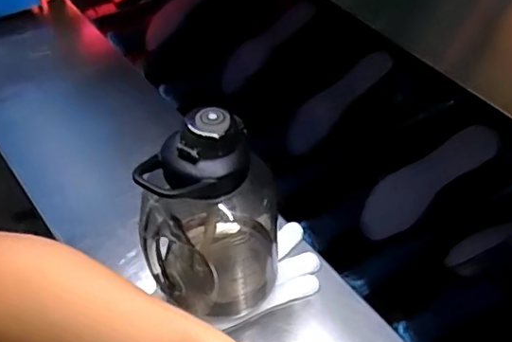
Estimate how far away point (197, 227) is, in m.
0.481
